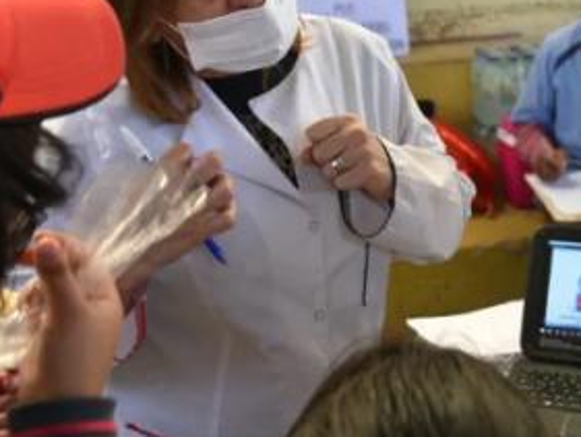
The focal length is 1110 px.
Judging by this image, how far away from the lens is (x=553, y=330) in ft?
5.60

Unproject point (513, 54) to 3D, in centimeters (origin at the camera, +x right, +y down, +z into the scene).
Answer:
(82, -60, 398)

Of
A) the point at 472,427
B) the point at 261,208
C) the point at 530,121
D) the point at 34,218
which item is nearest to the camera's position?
the point at 472,427

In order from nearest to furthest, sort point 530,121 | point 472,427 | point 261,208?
point 472,427 → point 261,208 → point 530,121

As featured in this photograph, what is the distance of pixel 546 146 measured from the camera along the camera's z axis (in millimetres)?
3500

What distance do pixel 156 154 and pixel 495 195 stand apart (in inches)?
94.8

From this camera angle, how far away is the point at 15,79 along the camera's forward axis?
0.90 metres

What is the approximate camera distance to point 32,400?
920 millimetres

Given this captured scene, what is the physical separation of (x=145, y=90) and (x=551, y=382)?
0.74 m

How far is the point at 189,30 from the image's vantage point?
154 cm

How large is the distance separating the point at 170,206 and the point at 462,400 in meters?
0.63

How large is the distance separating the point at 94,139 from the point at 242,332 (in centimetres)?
34

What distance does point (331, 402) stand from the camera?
896 mm

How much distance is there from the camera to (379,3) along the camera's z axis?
396cm

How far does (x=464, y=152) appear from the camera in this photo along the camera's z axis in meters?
3.72

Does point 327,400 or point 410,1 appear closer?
point 327,400

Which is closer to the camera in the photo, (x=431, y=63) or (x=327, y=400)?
(x=327, y=400)

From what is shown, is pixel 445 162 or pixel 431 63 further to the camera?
pixel 431 63

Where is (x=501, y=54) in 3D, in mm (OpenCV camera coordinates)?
(769, -597, 3973)

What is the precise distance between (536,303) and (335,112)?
0.44 m

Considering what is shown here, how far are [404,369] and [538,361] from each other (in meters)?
0.89

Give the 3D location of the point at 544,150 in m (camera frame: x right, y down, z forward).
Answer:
(0.81, -0.22, 3.48)

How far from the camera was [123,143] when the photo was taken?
1.55 m
